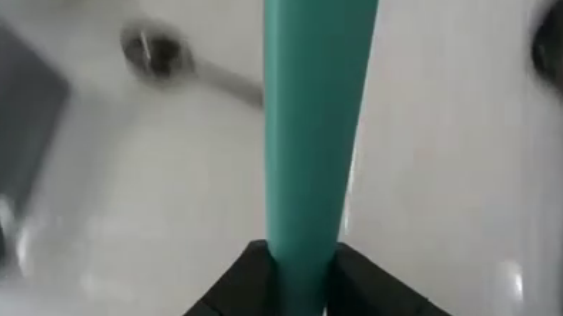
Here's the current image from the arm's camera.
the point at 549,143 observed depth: 24 centimetres
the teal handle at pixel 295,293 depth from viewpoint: 10 centimetres
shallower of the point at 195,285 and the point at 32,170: the point at 195,285
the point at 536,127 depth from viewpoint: 24 centimetres
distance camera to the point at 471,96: 26 centimetres
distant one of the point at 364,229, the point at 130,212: the point at 130,212
